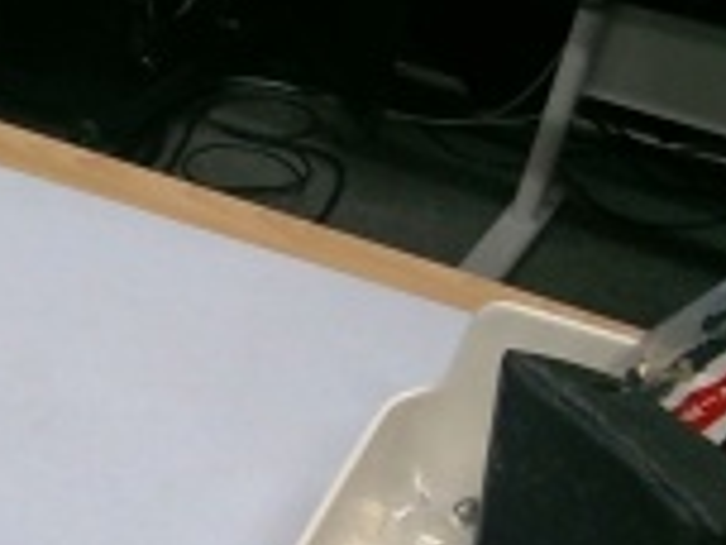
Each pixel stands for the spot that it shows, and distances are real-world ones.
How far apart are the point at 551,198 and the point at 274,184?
0.456m

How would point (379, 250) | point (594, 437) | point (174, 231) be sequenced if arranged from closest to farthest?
point (594, 437)
point (174, 231)
point (379, 250)

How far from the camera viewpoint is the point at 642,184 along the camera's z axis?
6.637 ft

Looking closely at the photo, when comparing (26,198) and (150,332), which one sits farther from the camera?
(26,198)

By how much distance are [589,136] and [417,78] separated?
1.131 ft

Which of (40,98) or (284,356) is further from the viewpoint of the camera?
(40,98)

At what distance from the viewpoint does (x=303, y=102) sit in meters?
2.093

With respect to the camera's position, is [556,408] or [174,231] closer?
[556,408]

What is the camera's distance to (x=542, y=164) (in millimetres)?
1769

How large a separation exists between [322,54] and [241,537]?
1.765 meters

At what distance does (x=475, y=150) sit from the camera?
203.5 centimetres

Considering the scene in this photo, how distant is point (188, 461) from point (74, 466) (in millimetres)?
46

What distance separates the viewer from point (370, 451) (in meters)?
0.368

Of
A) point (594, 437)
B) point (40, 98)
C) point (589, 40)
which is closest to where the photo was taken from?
point (594, 437)

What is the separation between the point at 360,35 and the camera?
70.86 inches

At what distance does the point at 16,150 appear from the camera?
2.044 feet

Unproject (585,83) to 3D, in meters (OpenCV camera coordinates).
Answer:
(0.317, -0.278, 1.721)

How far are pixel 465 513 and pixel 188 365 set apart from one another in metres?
0.147

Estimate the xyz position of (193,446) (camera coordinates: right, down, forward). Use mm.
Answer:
(-69, 71, 417)

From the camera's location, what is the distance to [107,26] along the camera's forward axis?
1741mm

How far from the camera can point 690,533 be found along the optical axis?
0.077m

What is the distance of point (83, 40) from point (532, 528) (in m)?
1.777

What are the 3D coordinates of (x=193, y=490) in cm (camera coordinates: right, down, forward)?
(-6.6, 8.5, 39.8)
